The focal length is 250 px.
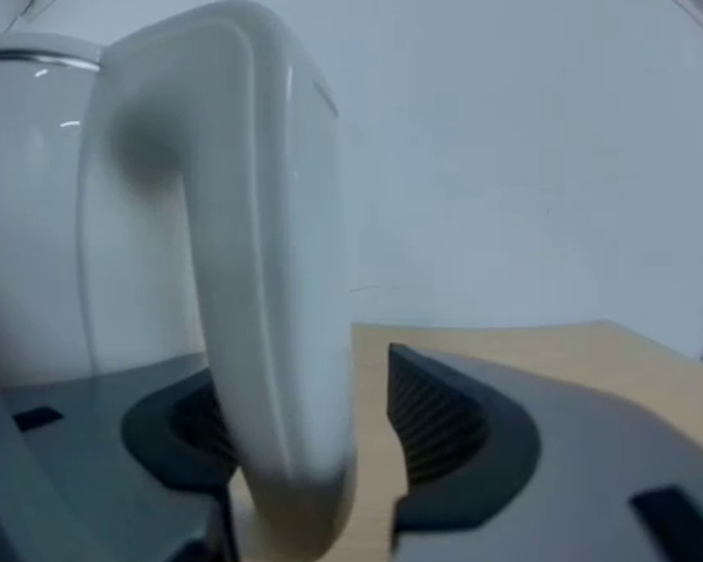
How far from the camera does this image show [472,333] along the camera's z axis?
50.2 cm

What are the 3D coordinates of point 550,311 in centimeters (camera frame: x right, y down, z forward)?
(44.9, 8.7, 50.7)

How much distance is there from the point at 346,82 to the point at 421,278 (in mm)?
423

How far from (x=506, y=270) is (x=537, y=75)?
44.5 cm

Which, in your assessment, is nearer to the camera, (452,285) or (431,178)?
(431,178)

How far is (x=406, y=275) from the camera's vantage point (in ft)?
1.618

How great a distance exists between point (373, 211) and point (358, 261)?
0.330ft

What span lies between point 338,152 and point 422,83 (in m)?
0.228

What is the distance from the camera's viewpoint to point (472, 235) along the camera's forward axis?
471mm

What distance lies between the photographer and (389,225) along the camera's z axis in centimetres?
47.0

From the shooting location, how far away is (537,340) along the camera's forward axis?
18.25 inches

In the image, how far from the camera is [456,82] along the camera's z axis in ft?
1.291

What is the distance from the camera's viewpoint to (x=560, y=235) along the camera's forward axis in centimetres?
46.5

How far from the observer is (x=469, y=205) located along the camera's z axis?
45.7 cm

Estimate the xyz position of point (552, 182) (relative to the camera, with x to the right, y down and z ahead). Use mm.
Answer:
(437, -188, 438)

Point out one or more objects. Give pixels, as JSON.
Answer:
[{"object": "kettle handle", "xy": [266, 301]}]
